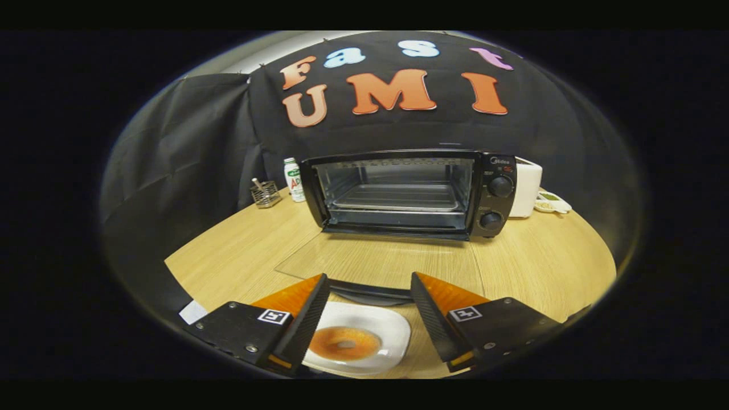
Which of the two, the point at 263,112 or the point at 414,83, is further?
the point at 263,112

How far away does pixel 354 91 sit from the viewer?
0.660 m

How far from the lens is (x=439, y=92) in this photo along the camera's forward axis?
556mm

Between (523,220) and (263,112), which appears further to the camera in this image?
(263,112)

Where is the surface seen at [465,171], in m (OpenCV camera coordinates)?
(0.157, -0.078, 0.269)

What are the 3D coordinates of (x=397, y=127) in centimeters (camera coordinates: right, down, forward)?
(12.0, -41.7, 71.1)

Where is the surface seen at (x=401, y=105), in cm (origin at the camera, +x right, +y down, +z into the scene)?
(13.4, -51.3, 64.5)

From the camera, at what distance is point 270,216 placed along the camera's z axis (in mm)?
559

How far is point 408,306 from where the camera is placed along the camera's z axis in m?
0.196

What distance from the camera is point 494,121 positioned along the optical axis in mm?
544

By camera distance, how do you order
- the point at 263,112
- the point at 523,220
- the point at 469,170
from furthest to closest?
the point at 263,112, the point at 523,220, the point at 469,170

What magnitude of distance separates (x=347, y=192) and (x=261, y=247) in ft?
0.822

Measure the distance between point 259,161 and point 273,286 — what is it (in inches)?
41.72

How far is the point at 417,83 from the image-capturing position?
0.559 metres

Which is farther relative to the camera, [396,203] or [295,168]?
[295,168]

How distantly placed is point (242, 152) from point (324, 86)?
25.94 inches

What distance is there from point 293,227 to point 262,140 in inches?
35.66

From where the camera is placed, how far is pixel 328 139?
0.845 metres

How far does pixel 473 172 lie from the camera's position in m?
0.230

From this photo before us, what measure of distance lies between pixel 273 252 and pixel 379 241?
0.737ft

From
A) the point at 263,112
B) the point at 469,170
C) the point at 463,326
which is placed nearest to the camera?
the point at 463,326

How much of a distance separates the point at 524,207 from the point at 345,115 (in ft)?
2.644

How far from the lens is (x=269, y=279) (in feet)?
0.879
